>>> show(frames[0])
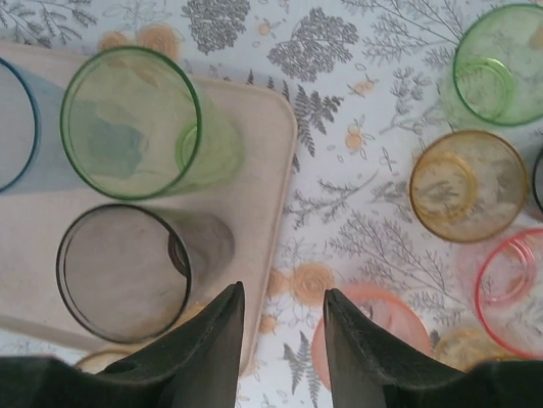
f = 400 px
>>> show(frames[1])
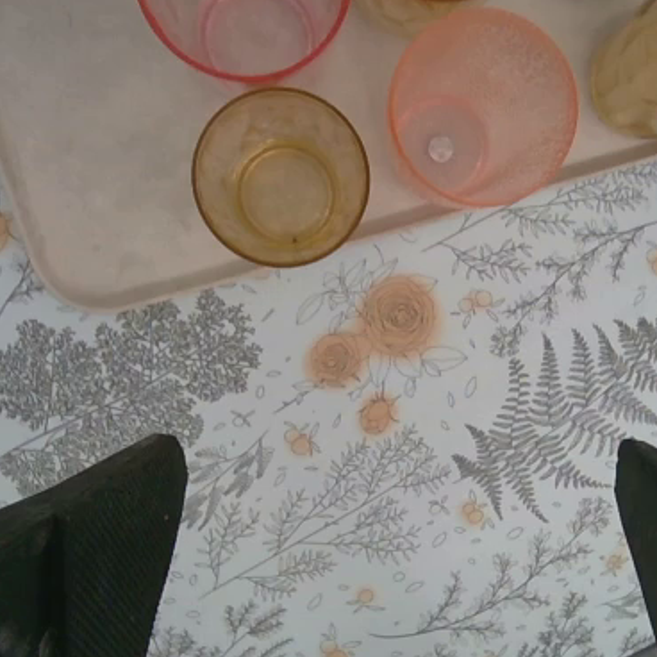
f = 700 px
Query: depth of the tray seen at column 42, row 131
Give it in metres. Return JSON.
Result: {"estimate_m": 0.348}
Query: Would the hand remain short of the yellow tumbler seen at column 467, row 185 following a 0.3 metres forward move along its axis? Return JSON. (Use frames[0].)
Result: {"estimate": false}
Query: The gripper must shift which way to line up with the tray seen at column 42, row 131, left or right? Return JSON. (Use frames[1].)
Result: {"estimate": "left"}
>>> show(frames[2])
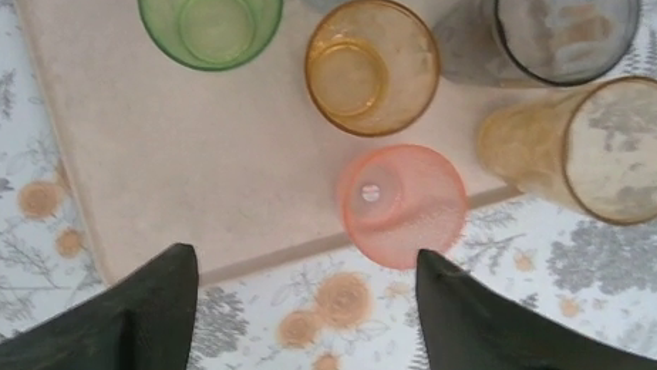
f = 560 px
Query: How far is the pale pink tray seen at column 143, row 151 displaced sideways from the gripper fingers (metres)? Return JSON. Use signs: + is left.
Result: {"left_m": 0.121}
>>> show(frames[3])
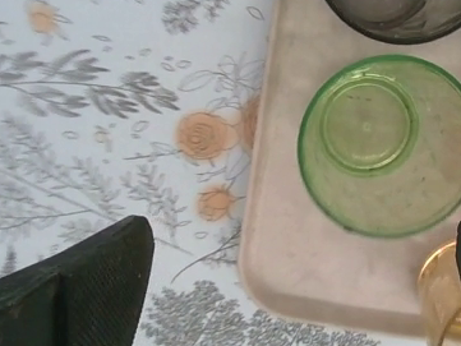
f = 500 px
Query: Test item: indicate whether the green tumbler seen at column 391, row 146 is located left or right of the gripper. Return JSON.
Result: {"estimate": "right"}
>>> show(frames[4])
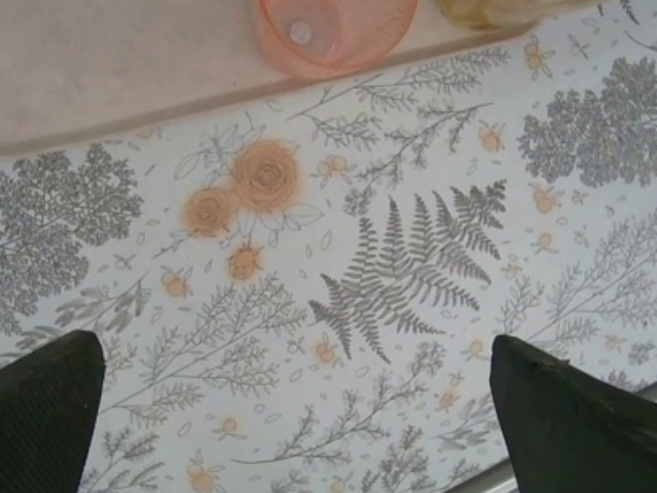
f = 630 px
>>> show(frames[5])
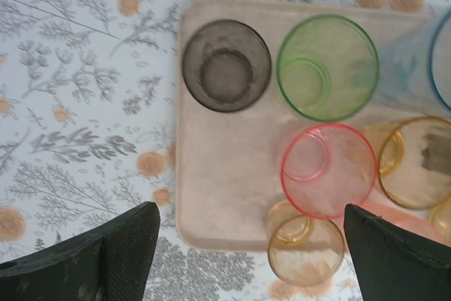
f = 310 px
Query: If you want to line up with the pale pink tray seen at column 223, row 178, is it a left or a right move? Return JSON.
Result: {"estimate": "left"}
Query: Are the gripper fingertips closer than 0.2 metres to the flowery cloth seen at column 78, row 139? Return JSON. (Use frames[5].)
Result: {"estimate": false}
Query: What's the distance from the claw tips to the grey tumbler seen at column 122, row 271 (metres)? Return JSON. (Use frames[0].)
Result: {"estimate_m": 0.137}
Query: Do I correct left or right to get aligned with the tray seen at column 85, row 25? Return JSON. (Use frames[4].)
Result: {"estimate": "left"}
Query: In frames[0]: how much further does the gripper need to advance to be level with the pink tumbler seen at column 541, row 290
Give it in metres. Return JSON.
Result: {"estimate_m": 0.105}
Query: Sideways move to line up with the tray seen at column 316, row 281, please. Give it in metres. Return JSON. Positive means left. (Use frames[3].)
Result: {"left_m": -0.009}
